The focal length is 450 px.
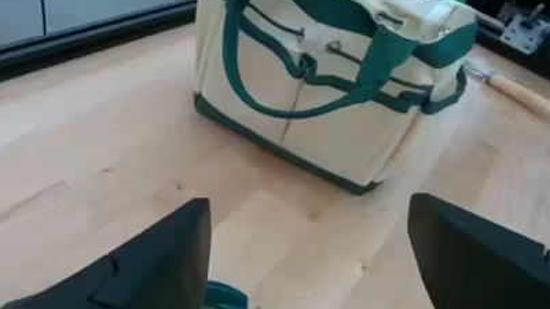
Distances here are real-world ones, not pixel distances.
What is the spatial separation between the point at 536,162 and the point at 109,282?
0.51 metres

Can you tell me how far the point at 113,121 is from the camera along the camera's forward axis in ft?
1.12

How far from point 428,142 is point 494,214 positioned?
9.3 cm

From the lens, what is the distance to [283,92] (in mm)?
314

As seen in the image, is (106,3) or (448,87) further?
(106,3)

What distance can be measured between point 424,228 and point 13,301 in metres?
0.21

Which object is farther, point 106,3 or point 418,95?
point 106,3

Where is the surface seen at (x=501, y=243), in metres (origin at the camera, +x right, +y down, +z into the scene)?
(0.039, 0.015, 0.079)

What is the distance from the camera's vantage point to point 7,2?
1.97 m

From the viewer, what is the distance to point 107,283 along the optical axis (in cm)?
6.5

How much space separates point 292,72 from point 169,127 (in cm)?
11.7

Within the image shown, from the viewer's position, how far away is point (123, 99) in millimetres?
364

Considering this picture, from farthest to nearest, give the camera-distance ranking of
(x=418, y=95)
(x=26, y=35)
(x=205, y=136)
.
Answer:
1. (x=26, y=35)
2. (x=205, y=136)
3. (x=418, y=95)

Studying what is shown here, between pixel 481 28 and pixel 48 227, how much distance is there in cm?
69.7

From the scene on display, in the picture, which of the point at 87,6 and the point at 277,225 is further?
the point at 87,6

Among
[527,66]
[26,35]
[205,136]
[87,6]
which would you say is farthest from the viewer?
[87,6]

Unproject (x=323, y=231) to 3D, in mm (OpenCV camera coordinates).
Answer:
(34, 54, 319)

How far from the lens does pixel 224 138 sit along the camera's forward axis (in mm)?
364

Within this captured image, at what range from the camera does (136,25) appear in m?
0.43

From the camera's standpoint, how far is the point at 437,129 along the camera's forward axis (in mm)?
469

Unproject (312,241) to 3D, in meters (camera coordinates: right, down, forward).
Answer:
(0.026, 0.059, 0.309)

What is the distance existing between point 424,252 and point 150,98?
1.037 feet

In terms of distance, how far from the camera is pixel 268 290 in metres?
0.27
